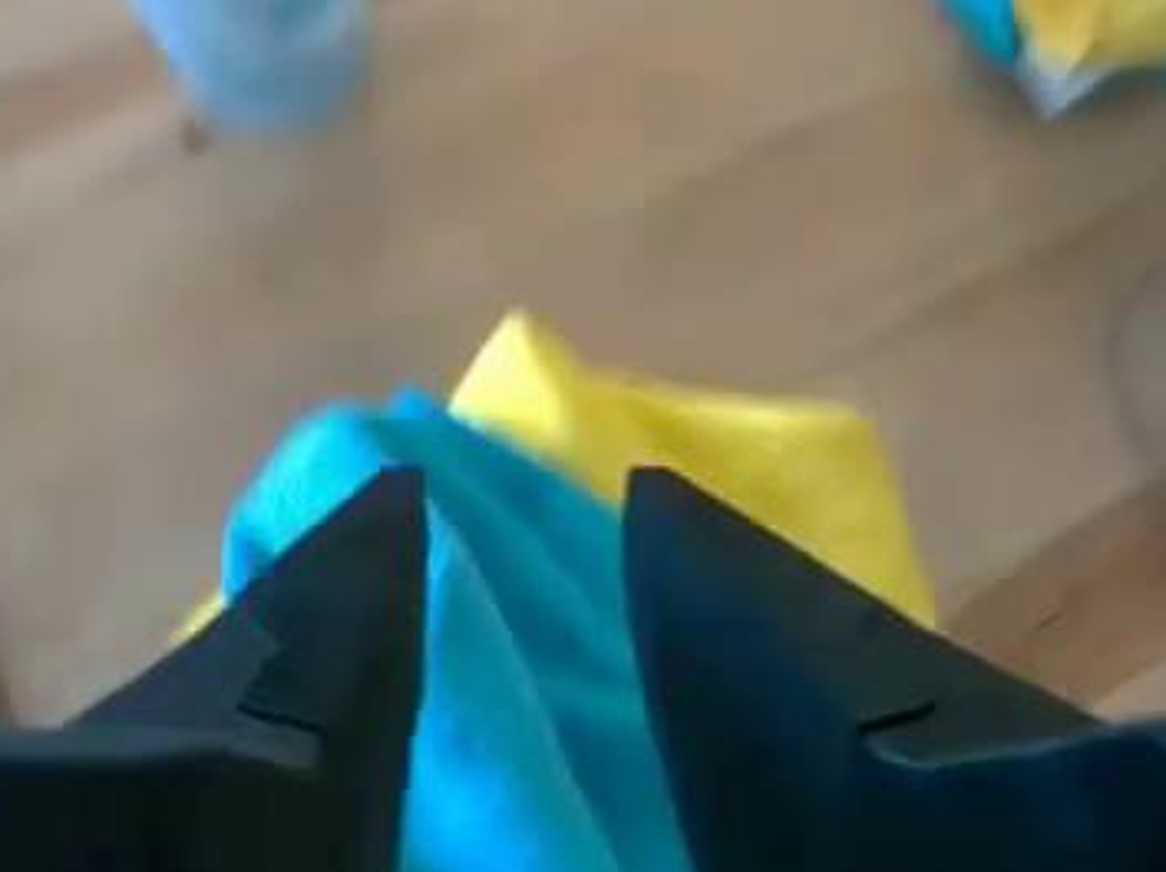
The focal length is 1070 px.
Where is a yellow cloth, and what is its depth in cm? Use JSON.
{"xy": [781, 457], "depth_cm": 27.7}
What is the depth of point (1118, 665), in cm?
28.8
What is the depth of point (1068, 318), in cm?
30.3
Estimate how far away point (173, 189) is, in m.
0.306
